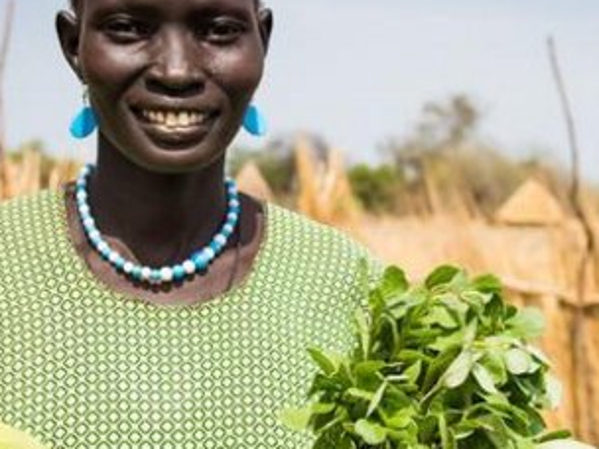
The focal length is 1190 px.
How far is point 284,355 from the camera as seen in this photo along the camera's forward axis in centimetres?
184

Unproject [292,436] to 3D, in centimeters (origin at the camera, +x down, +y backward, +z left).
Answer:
(32, -179, 1)

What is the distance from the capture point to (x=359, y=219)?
8723 millimetres

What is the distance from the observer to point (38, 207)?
195 centimetres

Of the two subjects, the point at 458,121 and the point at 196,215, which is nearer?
the point at 196,215

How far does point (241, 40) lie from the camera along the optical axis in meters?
1.83

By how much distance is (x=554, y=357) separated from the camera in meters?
8.61

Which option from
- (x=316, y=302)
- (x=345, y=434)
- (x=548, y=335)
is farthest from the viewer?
(x=548, y=335)

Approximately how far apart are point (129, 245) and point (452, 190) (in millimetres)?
6895

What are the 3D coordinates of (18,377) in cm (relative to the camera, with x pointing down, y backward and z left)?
(22, -174, 41)

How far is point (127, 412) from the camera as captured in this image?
1731 millimetres

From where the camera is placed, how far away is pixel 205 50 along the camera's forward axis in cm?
180

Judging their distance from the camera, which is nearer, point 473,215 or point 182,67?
point 182,67

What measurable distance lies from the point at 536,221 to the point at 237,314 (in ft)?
22.8

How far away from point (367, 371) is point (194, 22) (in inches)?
23.2

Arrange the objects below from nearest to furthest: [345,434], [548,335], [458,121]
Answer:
[345,434] → [548,335] → [458,121]

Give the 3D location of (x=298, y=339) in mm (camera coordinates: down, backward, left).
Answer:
(182, -1869, 2)

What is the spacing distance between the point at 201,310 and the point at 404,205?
283 inches

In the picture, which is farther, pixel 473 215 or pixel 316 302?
pixel 473 215

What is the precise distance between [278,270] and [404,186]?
694cm

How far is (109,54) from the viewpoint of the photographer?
1.78 metres

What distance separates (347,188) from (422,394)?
6.36m

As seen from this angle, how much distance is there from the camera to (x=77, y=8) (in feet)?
6.30
